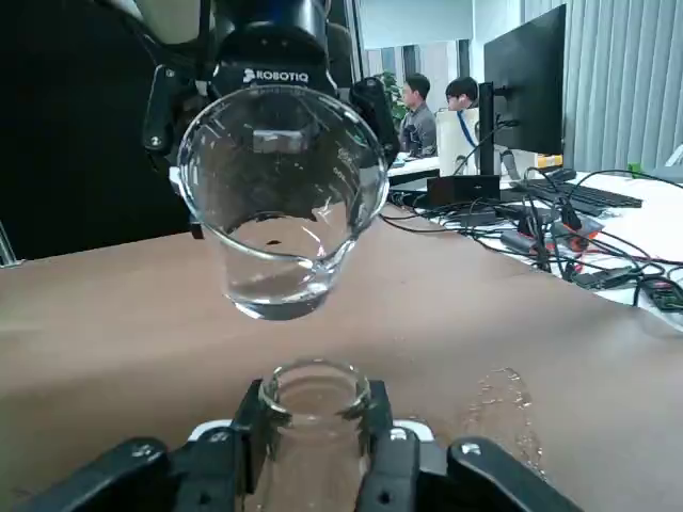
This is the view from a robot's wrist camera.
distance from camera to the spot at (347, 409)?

Roughly 132 mm from the viewpoint.

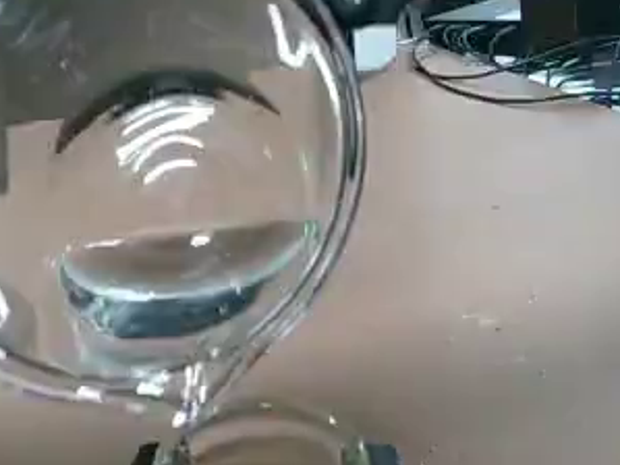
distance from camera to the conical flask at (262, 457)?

Roughly 154 mm from the viewpoint.

